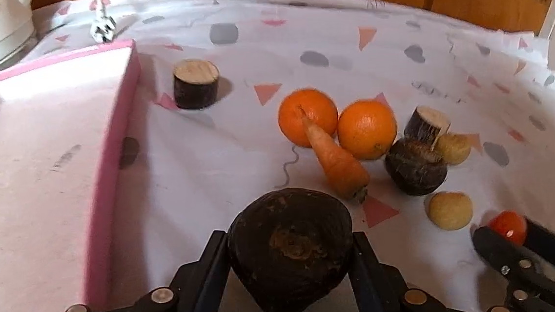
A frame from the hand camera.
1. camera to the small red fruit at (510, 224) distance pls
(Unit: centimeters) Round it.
The small red fruit at (510, 224) sits about 14 cm away.
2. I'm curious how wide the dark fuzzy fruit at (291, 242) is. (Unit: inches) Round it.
Around 2 in across.
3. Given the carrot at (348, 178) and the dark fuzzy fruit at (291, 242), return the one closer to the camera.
The dark fuzzy fruit.
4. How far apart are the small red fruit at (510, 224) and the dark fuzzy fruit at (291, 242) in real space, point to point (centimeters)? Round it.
14 cm or so.
